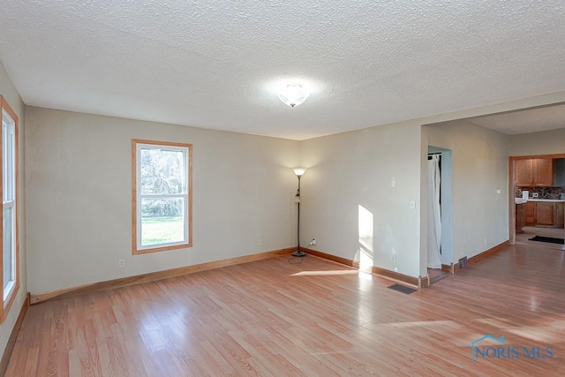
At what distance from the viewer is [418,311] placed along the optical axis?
10.8ft

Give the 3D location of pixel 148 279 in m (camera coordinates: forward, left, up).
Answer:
(4.29, 1.99, -1.35)

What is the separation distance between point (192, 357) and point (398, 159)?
364 cm

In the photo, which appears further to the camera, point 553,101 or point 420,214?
point 420,214

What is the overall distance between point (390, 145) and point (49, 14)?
13.5ft

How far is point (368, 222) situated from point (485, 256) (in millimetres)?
2725

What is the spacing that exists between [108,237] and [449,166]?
17.4 feet

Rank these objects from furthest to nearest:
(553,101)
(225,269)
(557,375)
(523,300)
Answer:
(225,269), (523,300), (553,101), (557,375)

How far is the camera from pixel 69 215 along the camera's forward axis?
3.73 meters

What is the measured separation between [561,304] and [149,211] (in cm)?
555

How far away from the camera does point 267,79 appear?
2.57 metres

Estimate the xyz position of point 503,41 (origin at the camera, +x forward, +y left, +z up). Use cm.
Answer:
(190, -145, 96)

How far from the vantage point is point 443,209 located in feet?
15.7

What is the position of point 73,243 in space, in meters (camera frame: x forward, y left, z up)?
(3.76, 2.72, -0.71)

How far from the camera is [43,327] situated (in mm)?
2924

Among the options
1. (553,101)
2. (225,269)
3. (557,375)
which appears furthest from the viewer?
(225,269)

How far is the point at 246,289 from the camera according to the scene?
4.00 meters

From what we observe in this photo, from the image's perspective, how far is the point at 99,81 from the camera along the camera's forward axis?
2658 millimetres

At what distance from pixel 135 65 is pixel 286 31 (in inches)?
51.3

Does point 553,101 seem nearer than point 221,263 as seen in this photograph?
Yes

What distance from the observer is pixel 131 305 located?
11.3ft

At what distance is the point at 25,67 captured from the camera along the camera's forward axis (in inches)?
92.4
